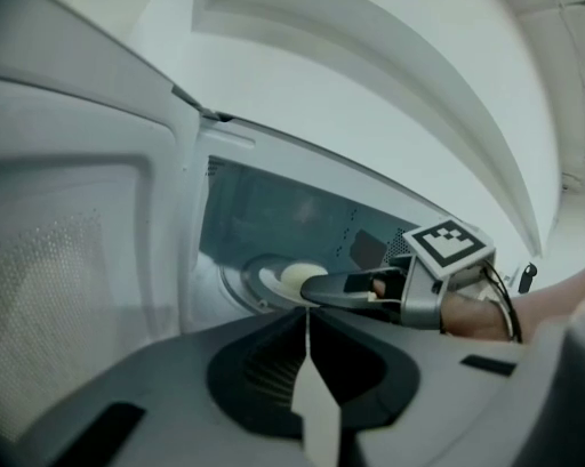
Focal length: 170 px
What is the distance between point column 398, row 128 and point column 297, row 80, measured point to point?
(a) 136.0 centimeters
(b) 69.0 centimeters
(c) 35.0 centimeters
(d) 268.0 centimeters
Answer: c
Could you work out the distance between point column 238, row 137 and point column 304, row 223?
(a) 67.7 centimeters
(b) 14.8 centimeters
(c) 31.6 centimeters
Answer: c
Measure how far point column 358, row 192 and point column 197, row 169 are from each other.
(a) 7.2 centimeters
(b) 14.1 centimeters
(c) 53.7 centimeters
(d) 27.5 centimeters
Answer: b
